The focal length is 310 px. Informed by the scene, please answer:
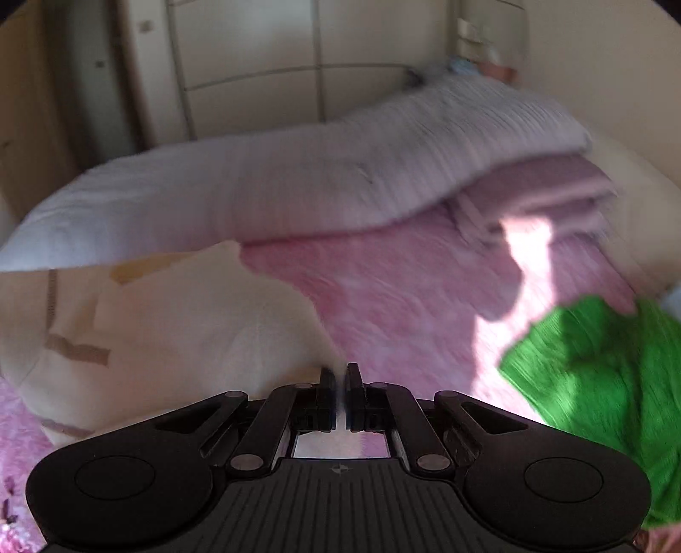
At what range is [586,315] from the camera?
0.478 metres

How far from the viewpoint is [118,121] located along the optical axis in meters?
2.183

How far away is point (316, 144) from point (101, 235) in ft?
2.218

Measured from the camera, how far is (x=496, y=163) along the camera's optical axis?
2.077 ft

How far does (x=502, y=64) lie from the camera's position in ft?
3.654

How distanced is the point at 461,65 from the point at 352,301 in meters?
1.505

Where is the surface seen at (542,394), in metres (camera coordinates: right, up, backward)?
(0.322, -0.149, -0.403)

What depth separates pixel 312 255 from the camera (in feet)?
2.221

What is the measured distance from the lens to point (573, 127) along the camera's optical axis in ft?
1.850

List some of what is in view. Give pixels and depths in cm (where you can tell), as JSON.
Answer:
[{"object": "pink bed cover", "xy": [404, 293], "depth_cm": 58.9}, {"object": "green garment", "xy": [604, 374], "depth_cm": 36.4}, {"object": "cream garment", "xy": [178, 315]}]

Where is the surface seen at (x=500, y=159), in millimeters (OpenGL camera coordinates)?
(387, 332, -626)

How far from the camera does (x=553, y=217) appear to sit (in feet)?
2.063

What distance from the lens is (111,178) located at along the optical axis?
0.866 m

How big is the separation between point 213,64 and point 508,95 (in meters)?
1.679

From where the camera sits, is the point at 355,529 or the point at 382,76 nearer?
the point at 355,529

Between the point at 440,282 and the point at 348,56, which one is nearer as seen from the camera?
the point at 440,282

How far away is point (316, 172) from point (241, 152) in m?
0.325

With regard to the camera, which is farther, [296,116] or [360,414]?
[296,116]
